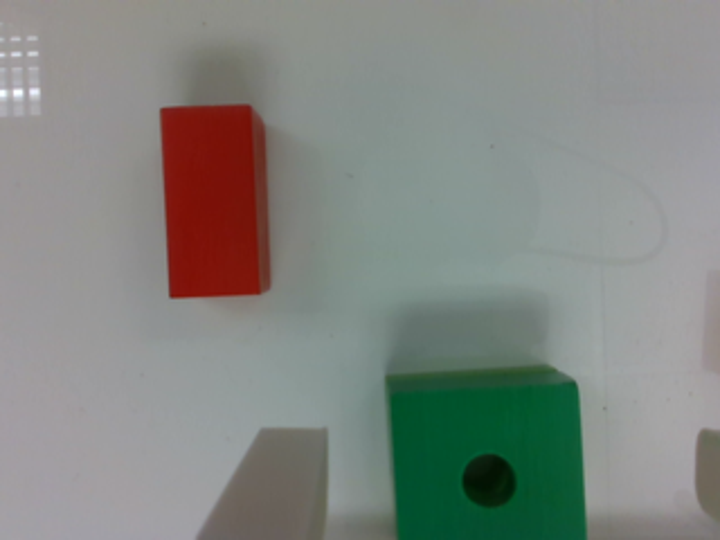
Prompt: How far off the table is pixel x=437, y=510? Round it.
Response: Measured up from the table, pixel x=437, y=510 is at 0.03 m.

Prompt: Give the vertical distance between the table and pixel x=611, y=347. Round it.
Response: Relative to the table, the height of pixel x=611, y=347 is 0.00 m.

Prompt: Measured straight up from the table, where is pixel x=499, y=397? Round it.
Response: Pixel x=499, y=397 is 0.03 m above the table.

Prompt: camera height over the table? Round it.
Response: The camera is 0.25 m above the table.

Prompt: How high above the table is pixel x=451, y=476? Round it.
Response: Relative to the table, the height of pixel x=451, y=476 is 0.03 m.

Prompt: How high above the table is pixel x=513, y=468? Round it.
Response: Pixel x=513, y=468 is 0.03 m above the table.

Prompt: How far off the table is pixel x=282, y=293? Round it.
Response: Measured up from the table, pixel x=282, y=293 is at 0.00 m.

